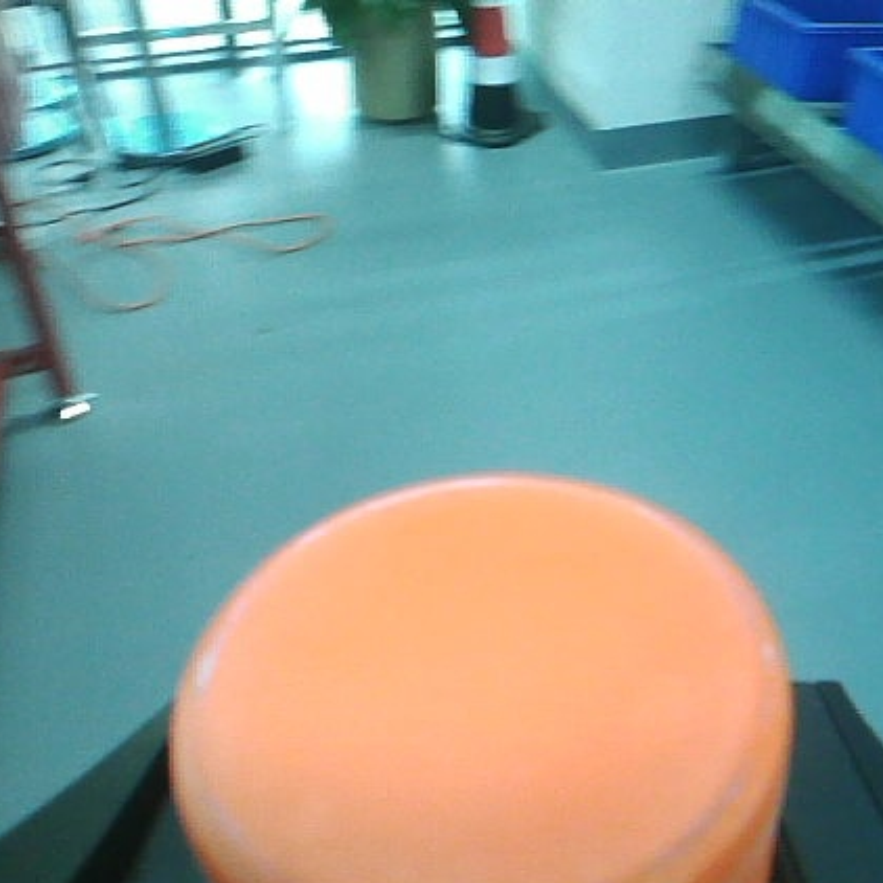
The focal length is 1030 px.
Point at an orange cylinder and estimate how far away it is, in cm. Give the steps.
Pixel: (480, 691)
Opposite edges: (172, 739), (791, 739)
Span in the image = 791 − 172 = 619 px
Actual span ≈ 5.3 cm
Distance from the camera = focal length × actual span / span in the image = 1030 × 5.3 / 619 = 8.8 cm
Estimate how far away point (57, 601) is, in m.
1.545
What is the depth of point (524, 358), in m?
2.055
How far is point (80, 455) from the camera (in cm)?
181.2
